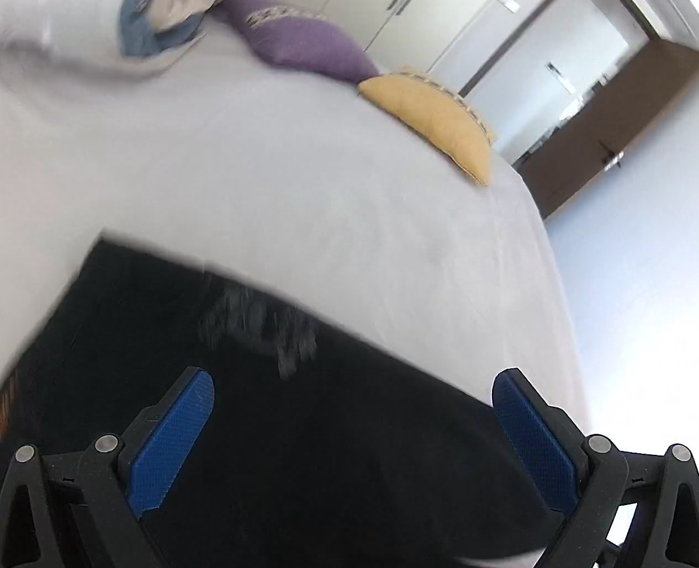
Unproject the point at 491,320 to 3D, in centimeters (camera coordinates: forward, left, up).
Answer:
(60.9, -26.9, -7.0)

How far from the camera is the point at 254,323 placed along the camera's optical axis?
1.095 feet

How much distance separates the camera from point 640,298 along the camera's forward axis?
124.1 cm

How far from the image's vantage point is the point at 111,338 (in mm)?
244

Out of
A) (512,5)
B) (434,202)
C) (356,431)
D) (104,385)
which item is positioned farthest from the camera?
(512,5)

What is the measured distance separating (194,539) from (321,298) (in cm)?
31.6

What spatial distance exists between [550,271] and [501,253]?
0.708ft

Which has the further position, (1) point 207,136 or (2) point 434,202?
(2) point 434,202

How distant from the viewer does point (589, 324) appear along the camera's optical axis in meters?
1.482

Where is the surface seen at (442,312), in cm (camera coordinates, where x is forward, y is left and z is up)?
(54.7, -15.3, -4.7)

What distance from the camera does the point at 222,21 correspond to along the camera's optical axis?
0.765 meters

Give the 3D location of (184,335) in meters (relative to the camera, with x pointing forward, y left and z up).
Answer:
(0.287, 0.153, -0.047)

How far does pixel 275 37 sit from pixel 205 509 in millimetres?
944

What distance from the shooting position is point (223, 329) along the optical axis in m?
0.313

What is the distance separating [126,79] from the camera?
0.440 meters

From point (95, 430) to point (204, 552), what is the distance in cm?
13.0

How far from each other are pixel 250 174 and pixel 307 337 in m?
0.281

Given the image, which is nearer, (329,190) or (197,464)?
(197,464)

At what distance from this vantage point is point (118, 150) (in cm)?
37.2

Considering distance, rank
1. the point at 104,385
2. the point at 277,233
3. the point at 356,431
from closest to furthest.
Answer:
1. the point at 104,385
2. the point at 356,431
3. the point at 277,233

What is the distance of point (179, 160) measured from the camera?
0.427m

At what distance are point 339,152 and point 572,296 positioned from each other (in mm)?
1689

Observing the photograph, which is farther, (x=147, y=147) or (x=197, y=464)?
(x=147, y=147)
